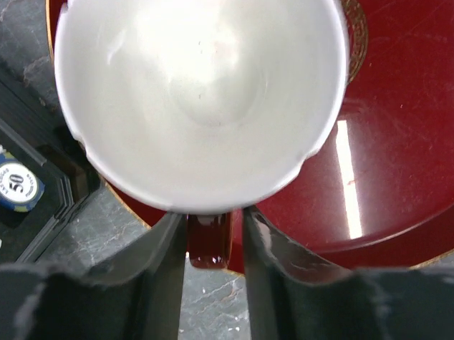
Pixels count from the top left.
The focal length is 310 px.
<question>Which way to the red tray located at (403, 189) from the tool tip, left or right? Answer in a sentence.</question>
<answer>It's right for the red tray located at (403, 189).</answer>
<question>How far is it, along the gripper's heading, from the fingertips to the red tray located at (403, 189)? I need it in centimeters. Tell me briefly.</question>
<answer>The red tray located at (403, 189): 3.6 cm.</answer>
